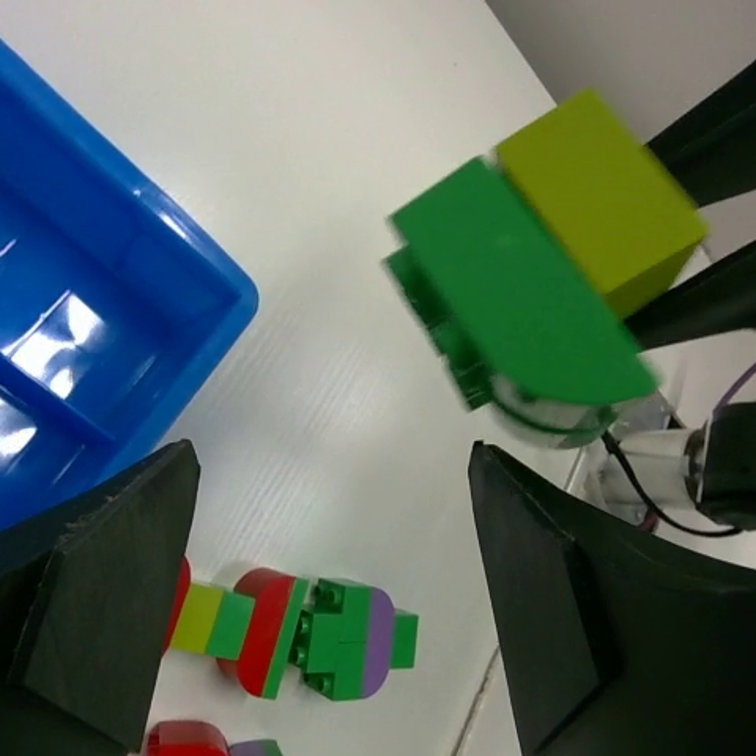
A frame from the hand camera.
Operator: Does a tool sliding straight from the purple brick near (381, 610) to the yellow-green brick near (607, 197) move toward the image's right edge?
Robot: yes
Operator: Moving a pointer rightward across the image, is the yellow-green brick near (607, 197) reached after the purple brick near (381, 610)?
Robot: yes
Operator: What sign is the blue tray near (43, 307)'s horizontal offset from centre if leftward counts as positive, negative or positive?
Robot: positive
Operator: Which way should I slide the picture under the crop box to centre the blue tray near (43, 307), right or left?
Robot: right
